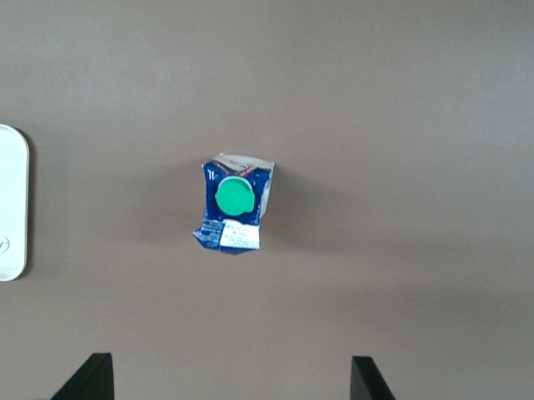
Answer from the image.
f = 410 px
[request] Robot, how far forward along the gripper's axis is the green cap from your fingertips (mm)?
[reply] About 204 mm
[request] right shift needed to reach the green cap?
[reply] No
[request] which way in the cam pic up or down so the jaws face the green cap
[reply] Up
